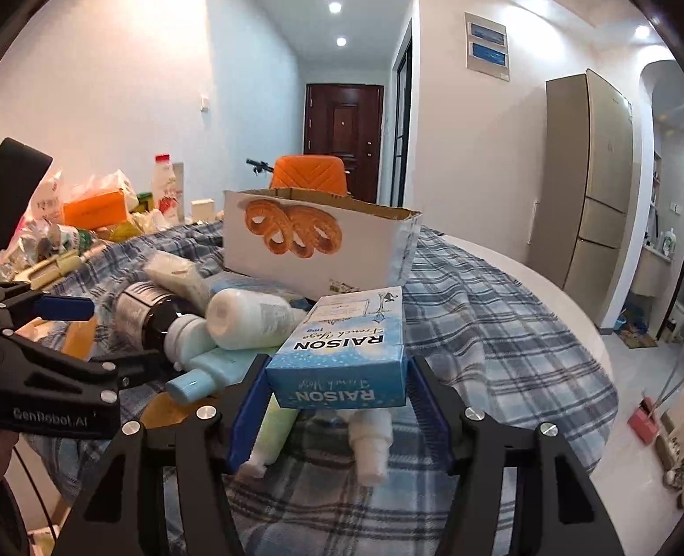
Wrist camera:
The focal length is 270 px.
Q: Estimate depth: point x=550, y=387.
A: 16.7 cm
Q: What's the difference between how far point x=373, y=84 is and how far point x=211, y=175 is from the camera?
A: 189.0 cm
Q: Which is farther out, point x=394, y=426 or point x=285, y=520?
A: point x=394, y=426
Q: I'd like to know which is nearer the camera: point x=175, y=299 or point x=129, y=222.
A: point x=175, y=299
